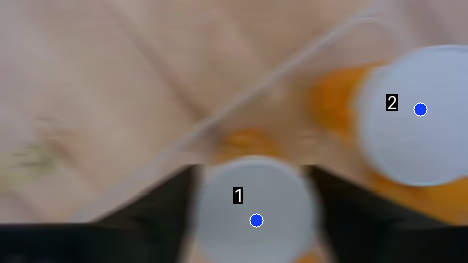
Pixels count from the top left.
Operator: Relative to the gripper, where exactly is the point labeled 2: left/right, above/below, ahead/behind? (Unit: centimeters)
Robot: Right by 4.9 cm; up by 3.7 cm; back by 2.4 cm.
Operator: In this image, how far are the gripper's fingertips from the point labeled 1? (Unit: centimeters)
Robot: About 2.6 cm.
